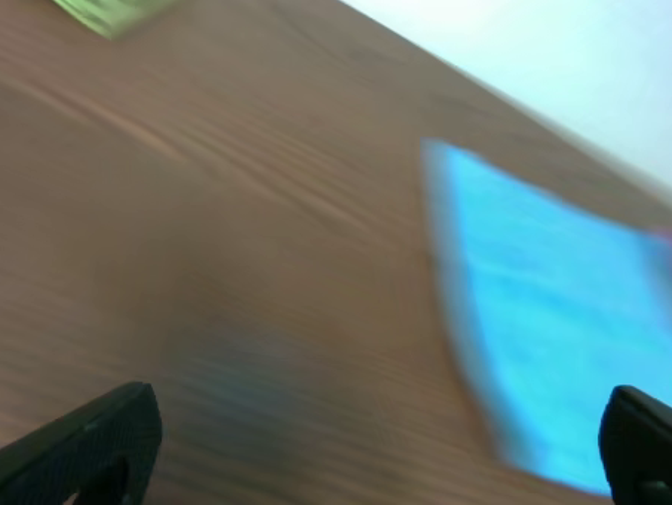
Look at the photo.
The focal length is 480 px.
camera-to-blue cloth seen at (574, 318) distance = 43cm
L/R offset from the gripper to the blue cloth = Right: 18cm
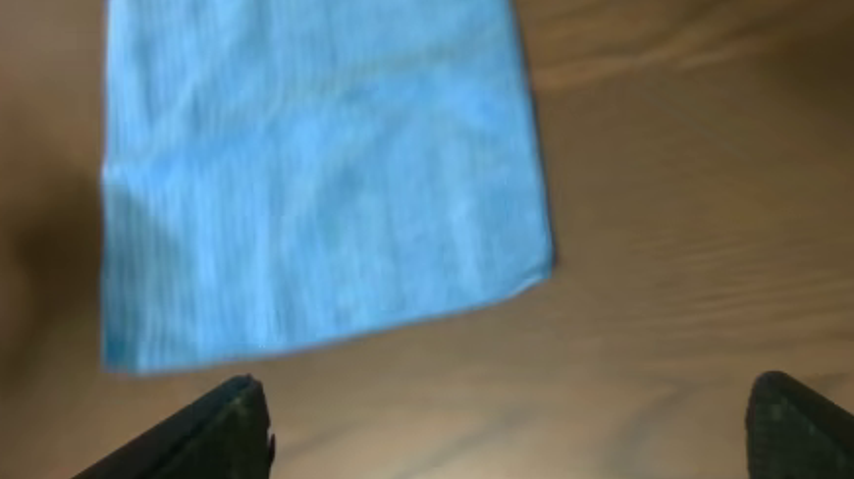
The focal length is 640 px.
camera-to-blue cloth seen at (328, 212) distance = 41cm
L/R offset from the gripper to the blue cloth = Left: 11cm
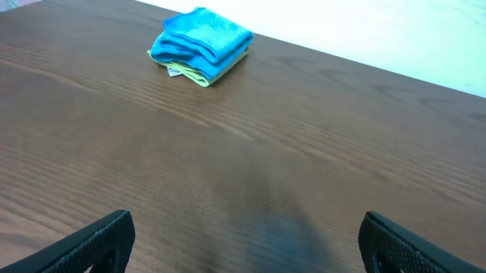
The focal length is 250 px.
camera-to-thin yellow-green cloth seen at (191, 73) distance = 38cm
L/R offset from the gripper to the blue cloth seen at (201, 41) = Left: 6cm
